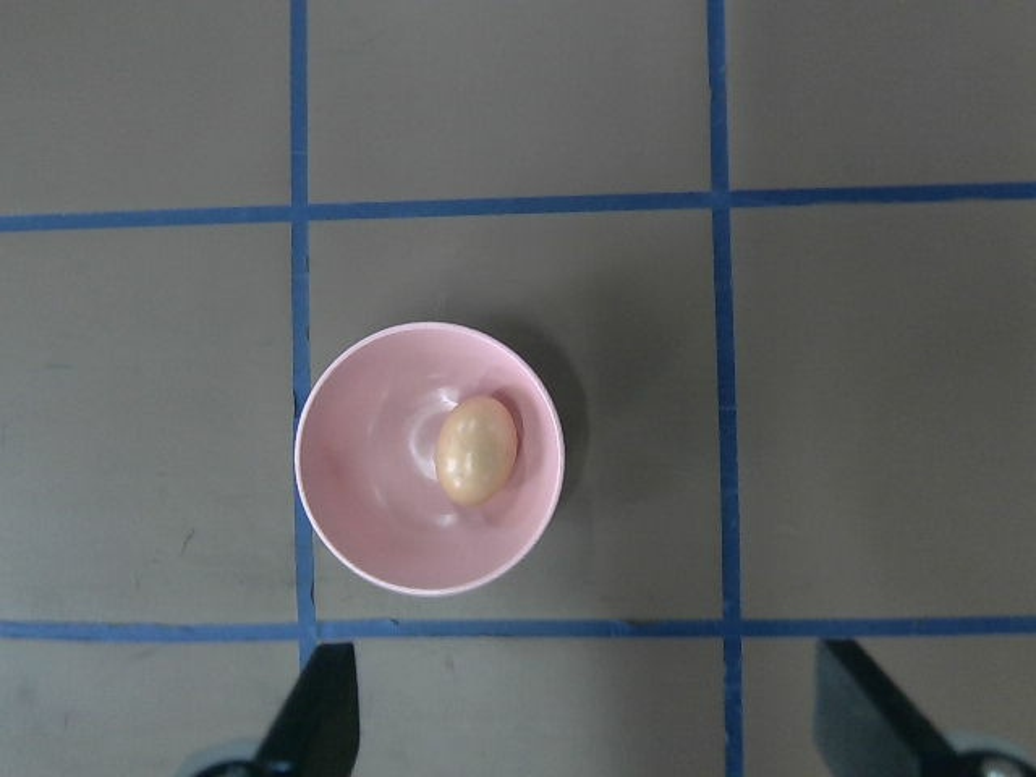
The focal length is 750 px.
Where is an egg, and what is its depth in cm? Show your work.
Position in the image: (476, 449)
Edges: (476, 397), (476, 504)
Size in the image = 504 − 397 = 107 px
True size ≈ 5.7 cm
Depth = focal length × true size / size in the image = 750 × 5.7 / 107 = 40.0 cm
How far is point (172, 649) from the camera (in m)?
0.43
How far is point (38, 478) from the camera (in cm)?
44.1
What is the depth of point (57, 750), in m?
0.44
